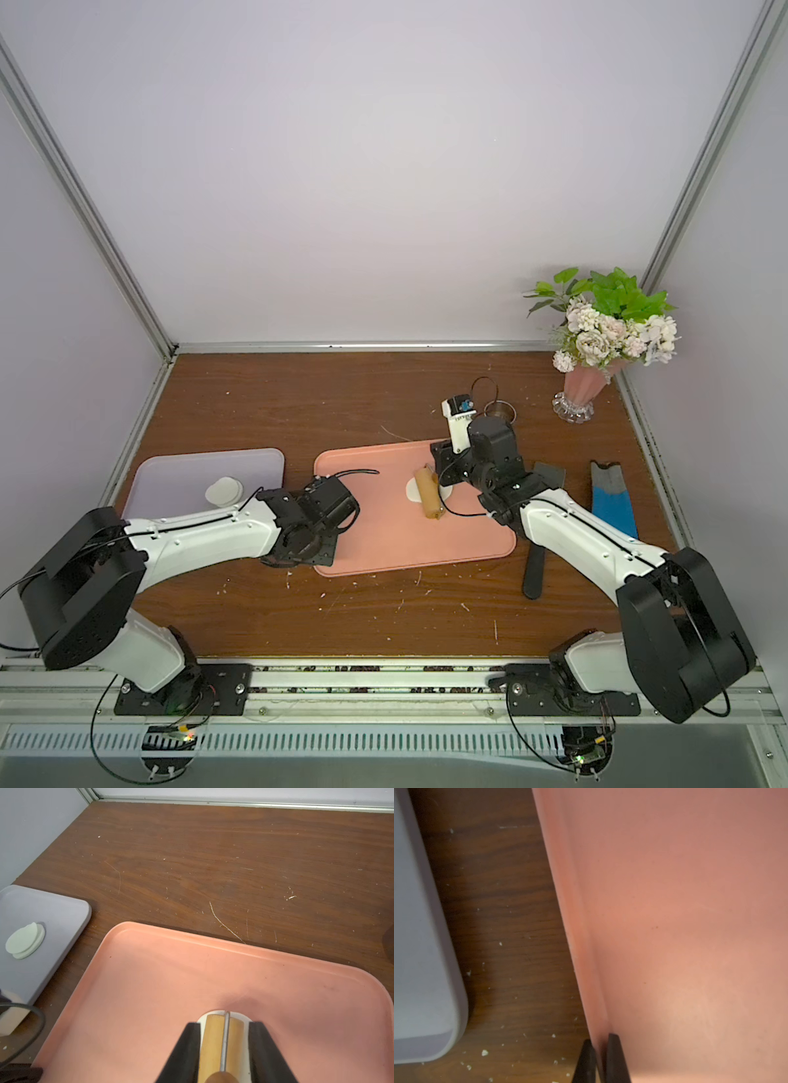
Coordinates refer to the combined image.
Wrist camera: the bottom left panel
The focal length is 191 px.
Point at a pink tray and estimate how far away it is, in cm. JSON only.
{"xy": [169, 988], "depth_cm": 26.9}
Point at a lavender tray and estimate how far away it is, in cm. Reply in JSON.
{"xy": [63, 918], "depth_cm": 39.1}
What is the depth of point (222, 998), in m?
0.25
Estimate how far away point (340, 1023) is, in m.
0.21
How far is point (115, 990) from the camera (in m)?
0.29
